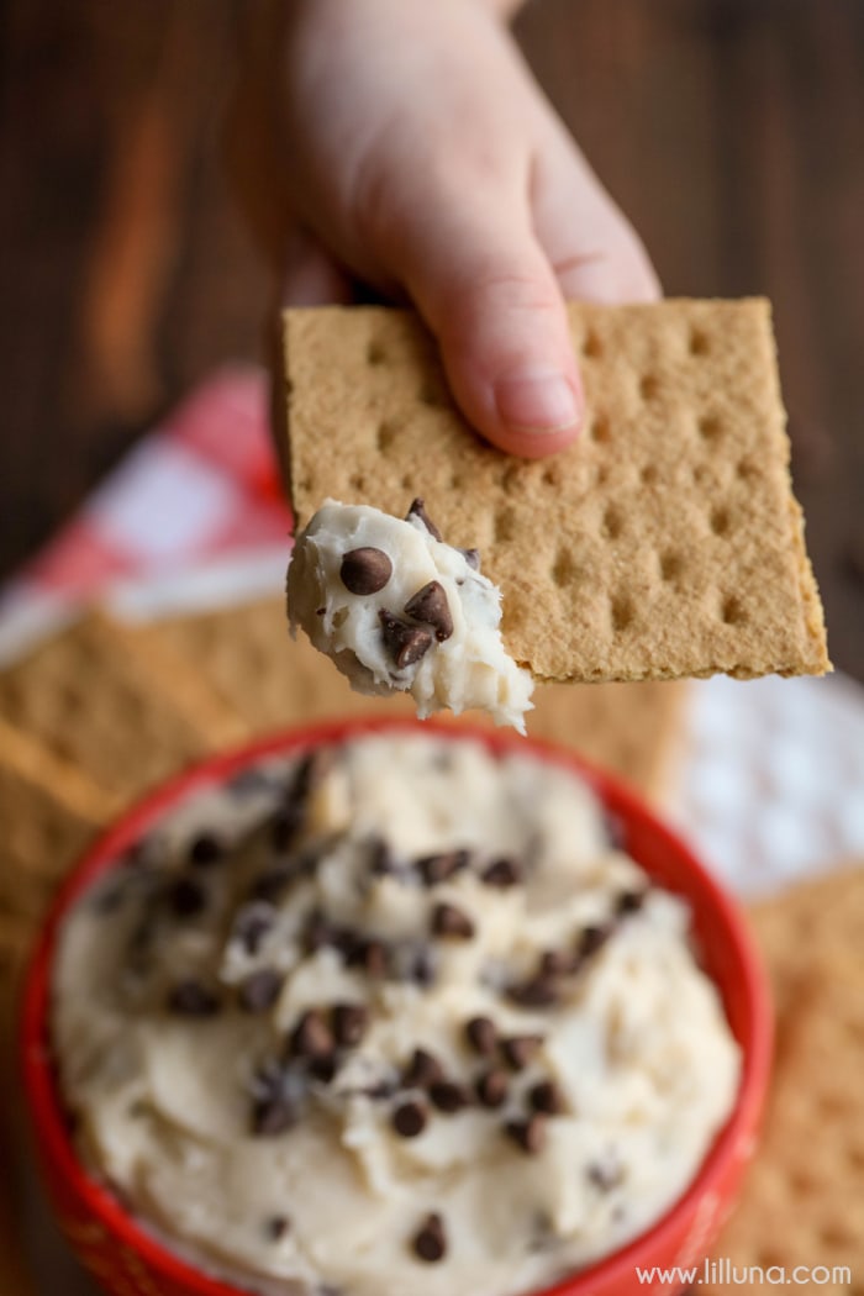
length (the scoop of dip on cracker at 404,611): 31mm.
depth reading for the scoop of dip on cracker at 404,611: 241mm.
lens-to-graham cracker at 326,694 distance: 400mm.
